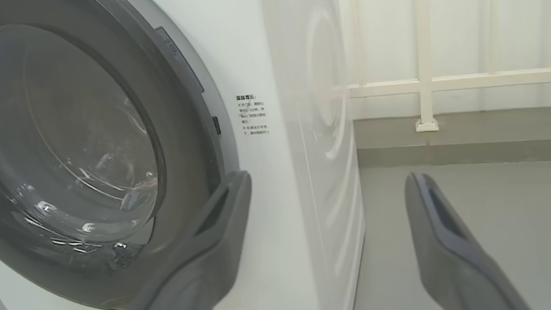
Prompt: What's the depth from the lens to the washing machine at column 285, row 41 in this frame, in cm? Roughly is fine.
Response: 43cm.

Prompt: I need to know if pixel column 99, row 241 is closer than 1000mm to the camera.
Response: Yes

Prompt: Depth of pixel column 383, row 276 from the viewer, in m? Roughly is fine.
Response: I'd say 0.83m.

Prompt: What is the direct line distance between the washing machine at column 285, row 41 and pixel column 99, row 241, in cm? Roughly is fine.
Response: Just about 38cm.

